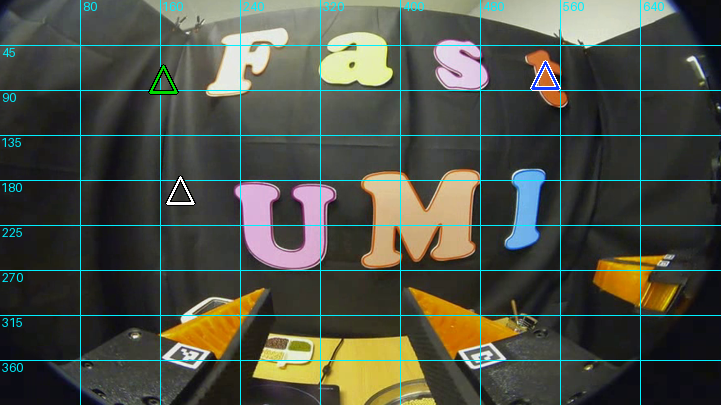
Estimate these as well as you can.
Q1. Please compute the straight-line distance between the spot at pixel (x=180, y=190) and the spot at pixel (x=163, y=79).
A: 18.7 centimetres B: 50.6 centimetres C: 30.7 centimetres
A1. B

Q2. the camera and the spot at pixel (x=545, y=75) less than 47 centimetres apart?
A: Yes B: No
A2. B

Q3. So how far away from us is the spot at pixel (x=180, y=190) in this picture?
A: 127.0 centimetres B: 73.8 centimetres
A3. B

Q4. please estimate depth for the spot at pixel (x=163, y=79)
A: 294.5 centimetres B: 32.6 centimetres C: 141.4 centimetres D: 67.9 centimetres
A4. D

